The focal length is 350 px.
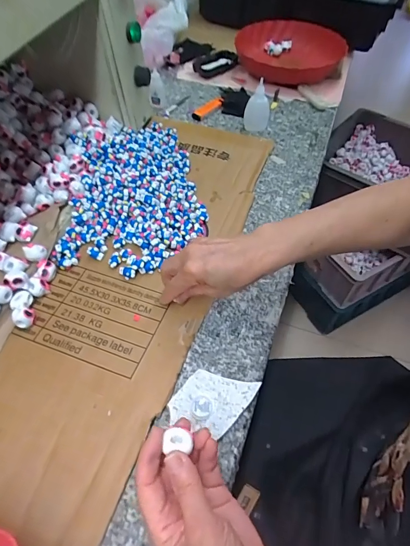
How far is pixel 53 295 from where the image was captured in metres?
0.437

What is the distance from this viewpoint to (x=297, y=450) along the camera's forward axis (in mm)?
455

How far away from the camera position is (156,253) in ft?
1.483

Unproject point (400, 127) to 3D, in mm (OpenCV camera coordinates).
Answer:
(589, -439, 1057)

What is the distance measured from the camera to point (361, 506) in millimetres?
325

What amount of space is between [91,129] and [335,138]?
79.2 centimetres

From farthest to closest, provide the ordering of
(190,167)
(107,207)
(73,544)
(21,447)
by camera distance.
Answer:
(190,167) → (107,207) → (21,447) → (73,544)

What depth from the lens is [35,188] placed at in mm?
494

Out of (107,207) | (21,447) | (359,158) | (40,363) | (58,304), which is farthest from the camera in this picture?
(359,158)

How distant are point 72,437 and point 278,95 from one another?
0.736 meters

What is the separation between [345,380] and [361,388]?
0.029 metres

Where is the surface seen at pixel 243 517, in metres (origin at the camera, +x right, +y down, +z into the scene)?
(0.031, 0.197, 0.282)

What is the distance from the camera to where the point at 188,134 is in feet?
2.135

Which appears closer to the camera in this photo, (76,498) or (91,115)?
(76,498)

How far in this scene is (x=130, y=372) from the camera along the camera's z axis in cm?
37.5

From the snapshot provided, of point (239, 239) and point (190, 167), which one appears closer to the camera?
point (239, 239)

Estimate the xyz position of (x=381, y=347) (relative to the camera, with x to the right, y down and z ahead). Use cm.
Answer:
(58.9, 25.0, 117.3)

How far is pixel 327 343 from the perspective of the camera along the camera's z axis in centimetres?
120.6

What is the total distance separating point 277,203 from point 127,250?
0.243 meters

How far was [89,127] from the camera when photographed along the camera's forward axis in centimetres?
56.1

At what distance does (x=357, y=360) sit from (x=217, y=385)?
0.286m

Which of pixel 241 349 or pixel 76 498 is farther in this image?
pixel 241 349

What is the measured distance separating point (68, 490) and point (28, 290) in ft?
0.728
